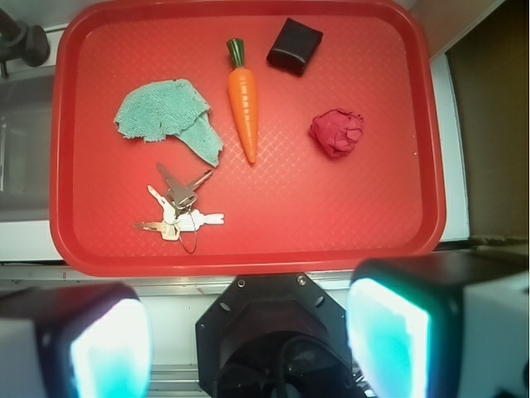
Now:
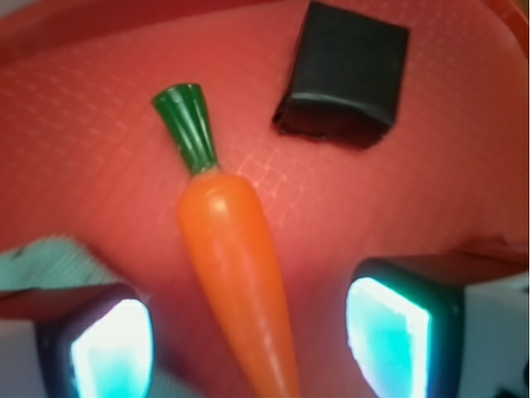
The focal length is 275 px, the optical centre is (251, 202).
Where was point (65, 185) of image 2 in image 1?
[185, 69]
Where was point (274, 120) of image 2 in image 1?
[267, 59]
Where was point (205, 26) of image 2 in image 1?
[248, 20]
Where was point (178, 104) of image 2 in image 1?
[235, 44]
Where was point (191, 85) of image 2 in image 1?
[240, 39]
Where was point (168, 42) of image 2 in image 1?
[233, 24]
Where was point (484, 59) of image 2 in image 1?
[368, 50]
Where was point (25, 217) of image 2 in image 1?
[167, 77]
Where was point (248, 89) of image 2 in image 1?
[260, 47]
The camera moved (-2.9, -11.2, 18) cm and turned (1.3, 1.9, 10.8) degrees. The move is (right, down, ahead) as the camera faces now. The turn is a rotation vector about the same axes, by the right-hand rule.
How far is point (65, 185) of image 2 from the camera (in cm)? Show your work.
In image 1: (185, 69)
Lens distortion: too large to triangulate
Estimated depth ≈ 10.7 cm
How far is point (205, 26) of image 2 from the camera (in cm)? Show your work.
In image 1: (248, 20)
Lens distortion: too large to triangulate
Estimated depth ≈ 11.7 cm
